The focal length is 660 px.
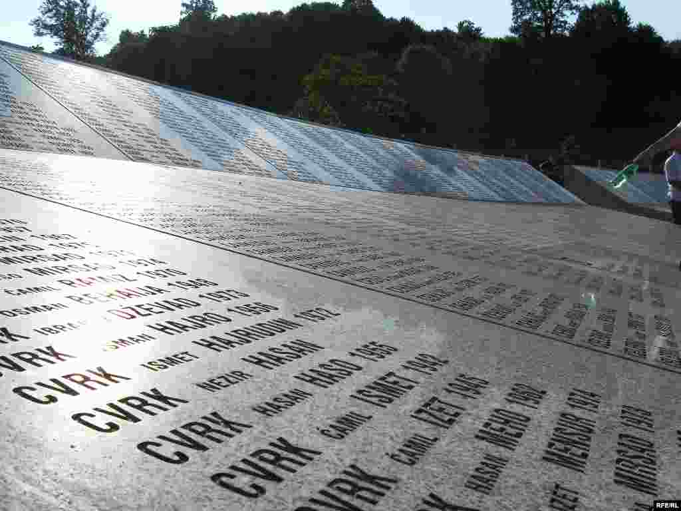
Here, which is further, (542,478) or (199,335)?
(199,335)

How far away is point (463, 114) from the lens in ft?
189

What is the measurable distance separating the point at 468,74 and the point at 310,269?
58715 mm

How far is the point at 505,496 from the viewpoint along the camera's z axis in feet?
5.86

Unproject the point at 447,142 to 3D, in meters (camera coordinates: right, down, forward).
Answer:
(8.52, -9.05, 52.97)

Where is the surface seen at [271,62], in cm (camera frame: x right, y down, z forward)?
(-760, -2125, 7325)

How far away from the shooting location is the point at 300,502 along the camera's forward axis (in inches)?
63.4

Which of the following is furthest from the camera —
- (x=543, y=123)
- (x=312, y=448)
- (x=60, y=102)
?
(x=543, y=123)

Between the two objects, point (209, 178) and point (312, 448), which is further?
point (209, 178)

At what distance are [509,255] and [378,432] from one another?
4.89 m

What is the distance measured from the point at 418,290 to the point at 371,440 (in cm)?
239

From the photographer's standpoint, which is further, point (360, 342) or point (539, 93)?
point (539, 93)

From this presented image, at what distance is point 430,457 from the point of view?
6.44ft

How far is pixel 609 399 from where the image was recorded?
2.74 m

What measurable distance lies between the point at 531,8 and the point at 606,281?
231ft

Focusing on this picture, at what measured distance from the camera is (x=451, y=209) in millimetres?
12367

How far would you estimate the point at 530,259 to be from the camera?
6.64 m

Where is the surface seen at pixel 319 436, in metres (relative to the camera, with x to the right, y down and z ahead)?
(-0.06, 0.54, 1.98)

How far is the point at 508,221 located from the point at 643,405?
8.98 m

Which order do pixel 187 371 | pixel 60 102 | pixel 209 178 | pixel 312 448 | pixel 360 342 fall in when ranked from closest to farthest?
pixel 312 448, pixel 187 371, pixel 360 342, pixel 209 178, pixel 60 102

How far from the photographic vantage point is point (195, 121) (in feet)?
44.6

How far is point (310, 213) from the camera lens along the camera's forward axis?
24.5 ft

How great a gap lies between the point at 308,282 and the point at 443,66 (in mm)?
57745
